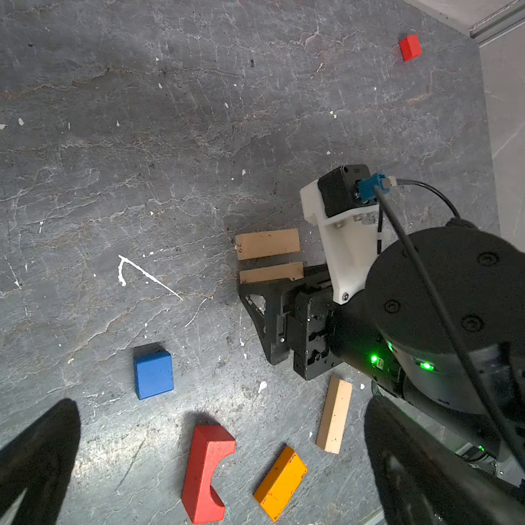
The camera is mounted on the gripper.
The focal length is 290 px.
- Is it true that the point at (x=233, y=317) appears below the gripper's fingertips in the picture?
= no
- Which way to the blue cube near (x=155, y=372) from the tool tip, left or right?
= left
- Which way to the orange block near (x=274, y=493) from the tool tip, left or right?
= right
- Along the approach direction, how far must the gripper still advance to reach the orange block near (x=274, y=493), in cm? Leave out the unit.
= 10.2
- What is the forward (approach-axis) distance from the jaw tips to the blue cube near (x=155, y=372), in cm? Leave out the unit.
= 11.9
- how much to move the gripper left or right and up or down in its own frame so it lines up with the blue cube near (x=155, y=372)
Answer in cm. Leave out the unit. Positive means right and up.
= -5.6, -11.3
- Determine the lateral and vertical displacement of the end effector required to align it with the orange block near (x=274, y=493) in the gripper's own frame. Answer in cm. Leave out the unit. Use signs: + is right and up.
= 5.4, -25.6
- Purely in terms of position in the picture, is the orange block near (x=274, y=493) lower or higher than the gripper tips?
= lower
